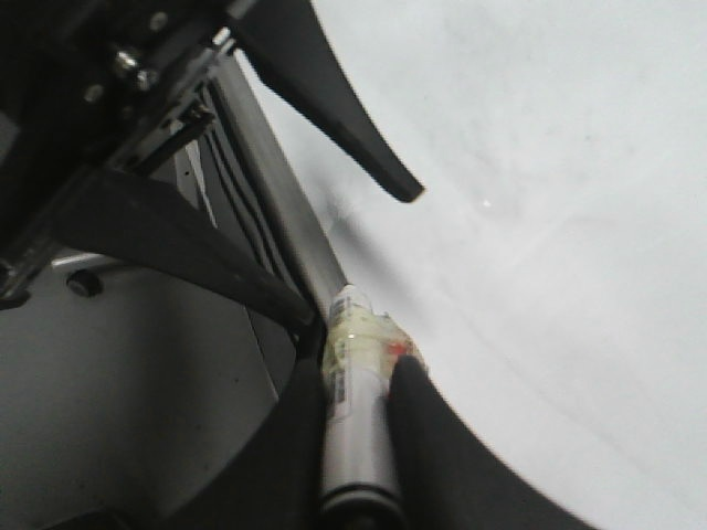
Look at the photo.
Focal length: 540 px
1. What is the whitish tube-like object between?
The dark fingers at the bottom
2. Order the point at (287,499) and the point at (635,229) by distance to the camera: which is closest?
the point at (287,499)
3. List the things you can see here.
Black gripper jaws, dark fingers, a whitish tube-like object, a white surface, a grey area
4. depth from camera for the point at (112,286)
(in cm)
130.0 centimeters
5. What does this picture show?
It shows dark gripper jaws at the upper left and a whitish tube-like object between dark fingers at the bottom, with a large white surface on the right and a grey area on the left.
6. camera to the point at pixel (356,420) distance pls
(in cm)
9.4 centimeters
